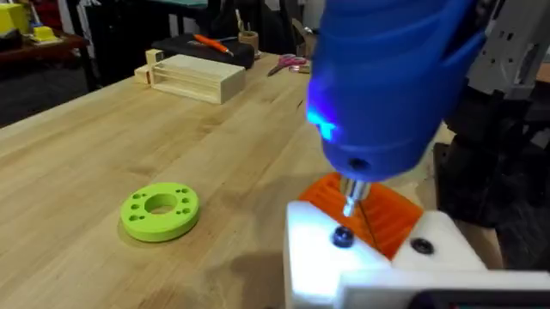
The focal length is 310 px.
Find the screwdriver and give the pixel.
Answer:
(388,77)

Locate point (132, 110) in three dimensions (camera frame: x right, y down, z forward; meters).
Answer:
(-0.278, -0.094, 0.621)

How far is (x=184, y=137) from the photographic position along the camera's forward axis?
54.5cm

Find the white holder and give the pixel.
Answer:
(345, 257)

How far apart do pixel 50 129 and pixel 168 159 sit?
9.18 inches

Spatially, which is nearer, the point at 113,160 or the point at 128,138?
the point at 113,160

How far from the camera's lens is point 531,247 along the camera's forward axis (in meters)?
1.251

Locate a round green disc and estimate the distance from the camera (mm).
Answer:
(159,210), 387 mm

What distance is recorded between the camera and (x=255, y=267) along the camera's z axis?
1.090 feet

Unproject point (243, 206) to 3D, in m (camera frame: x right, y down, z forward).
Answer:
(-0.038, 0.064, 0.409)

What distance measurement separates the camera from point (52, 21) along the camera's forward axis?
10.268ft

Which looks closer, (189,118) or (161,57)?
(189,118)

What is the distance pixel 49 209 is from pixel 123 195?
0.273 feet

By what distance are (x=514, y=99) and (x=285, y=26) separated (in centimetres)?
133.5

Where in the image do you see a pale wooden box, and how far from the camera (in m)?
(193, 77), 0.679 m

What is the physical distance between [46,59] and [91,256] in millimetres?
3801

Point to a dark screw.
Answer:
[341, 238]

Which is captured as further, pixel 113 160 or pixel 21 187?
pixel 113 160

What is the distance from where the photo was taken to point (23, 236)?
346 millimetres

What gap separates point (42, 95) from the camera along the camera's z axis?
261.3 cm

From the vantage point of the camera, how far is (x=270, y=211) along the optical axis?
0.404 meters

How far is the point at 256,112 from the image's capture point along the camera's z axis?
2.133 feet
